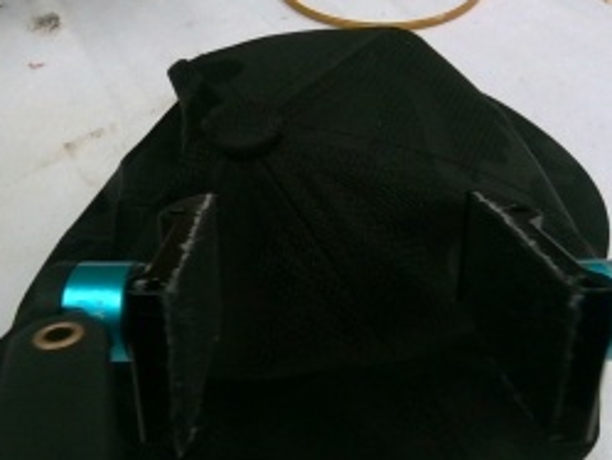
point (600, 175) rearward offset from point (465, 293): 6.4 inches
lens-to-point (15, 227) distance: 10.1 inches
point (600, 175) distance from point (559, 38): 4.9 inches
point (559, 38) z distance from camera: 13.5 inches
